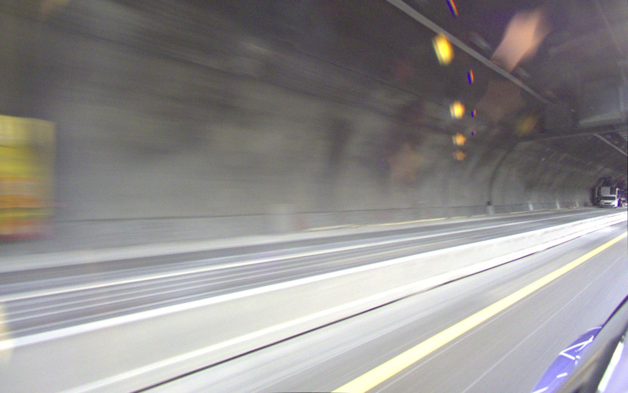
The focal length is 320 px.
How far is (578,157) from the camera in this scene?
35.4 metres

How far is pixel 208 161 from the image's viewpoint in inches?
415

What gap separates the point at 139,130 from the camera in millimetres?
9036

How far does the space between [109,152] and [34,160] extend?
1645mm

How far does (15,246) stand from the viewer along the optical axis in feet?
24.8

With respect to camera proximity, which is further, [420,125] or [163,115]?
[420,125]

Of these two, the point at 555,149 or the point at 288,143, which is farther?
the point at 555,149

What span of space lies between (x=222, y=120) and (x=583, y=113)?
17.9 m

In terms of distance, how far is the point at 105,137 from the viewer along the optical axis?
28.3ft

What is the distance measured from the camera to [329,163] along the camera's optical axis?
13976 millimetres

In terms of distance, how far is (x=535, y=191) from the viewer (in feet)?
107

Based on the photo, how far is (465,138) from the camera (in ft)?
64.7

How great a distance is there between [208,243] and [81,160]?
383 centimetres

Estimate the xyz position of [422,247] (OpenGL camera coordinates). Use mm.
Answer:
(3199, -1495, -9250)

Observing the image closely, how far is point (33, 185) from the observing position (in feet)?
25.6

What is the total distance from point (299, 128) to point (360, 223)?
5.55m

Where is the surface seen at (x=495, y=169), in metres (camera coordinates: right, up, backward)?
(14.27, 1.76, -25.01)

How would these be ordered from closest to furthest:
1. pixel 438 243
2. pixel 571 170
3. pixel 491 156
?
pixel 438 243 < pixel 491 156 < pixel 571 170

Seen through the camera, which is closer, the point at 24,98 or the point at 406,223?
the point at 24,98

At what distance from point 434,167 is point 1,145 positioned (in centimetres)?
1880

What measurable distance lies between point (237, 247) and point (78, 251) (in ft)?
12.4

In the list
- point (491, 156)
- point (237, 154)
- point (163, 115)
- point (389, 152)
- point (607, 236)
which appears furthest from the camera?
point (491, 156)

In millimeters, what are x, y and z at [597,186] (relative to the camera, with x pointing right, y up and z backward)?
(45138, 997, -50935)
